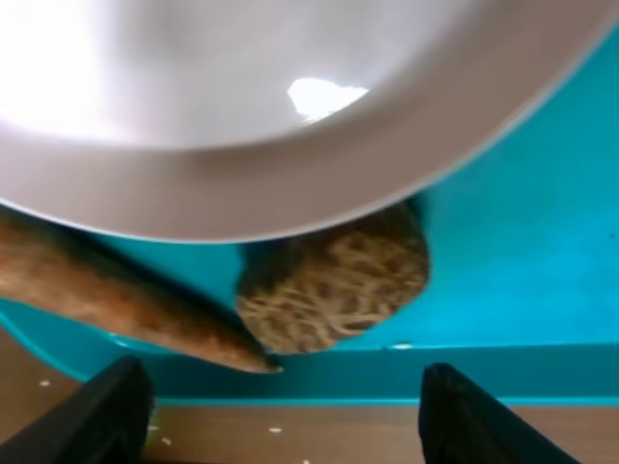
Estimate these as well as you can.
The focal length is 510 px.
<question>So in this frame, is the carrot near [11, 255] off to the left or the right of the gripper?</question>
<answer>left</answer>
<question>If the carrot near [11, 255] had to go to where the white plate near [210, 82] is, what would the move be in the camera's left/right, up/down and forward/back directions?</question>
<answer>0.064 m right, 0.043 m up, 0.033 m back</answer>
<question>Getting the teal tray near [602, 302] to the white plate near [210, 82] means moving it which way on screen, right or left?</question>
<answer>left</answer>
<question>In the photo, compared with the white plate near [210, 82], is the teal tray near [602, 302] down or up?</question>
<answer>down</answer>
